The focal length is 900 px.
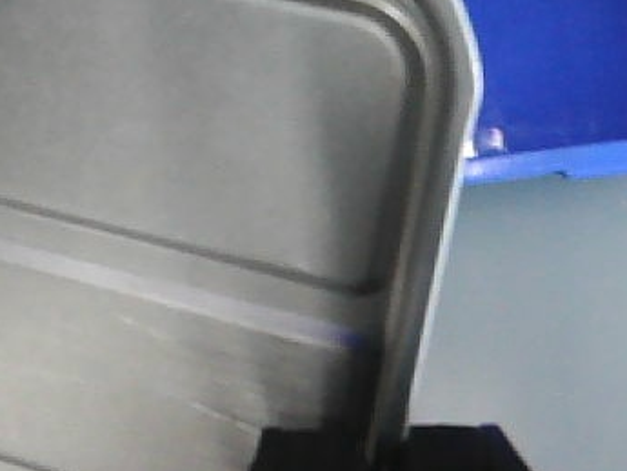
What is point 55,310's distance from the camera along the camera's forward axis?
0.141 meters

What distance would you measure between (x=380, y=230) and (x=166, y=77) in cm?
3.9

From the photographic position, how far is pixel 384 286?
0.122 meters

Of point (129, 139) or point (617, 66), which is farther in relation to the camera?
point (617, 66)

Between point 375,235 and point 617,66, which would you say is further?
point 617,66

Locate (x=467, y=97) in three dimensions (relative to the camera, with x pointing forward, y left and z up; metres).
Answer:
(0.109, -0.019, 0.017)

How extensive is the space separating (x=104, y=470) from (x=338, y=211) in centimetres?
6.0

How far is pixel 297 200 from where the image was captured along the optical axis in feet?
0.429

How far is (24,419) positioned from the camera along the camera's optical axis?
14.8cm

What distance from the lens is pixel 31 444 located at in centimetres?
14.9

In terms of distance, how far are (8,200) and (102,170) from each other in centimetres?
1.6

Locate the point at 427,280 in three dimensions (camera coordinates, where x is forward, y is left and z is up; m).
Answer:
(0.115, -0.015, -0.006)

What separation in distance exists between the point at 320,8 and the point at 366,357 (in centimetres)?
4.6

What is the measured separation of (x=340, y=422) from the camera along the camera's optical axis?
0.123 metres

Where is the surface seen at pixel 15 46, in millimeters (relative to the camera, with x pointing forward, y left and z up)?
(137, 44, 28)

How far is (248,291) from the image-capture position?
13.3cm

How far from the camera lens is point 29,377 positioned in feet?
0.479

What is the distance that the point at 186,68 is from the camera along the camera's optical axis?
4.94 inches

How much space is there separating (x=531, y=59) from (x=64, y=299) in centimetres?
71.2

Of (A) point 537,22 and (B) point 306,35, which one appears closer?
(B) point 306,35
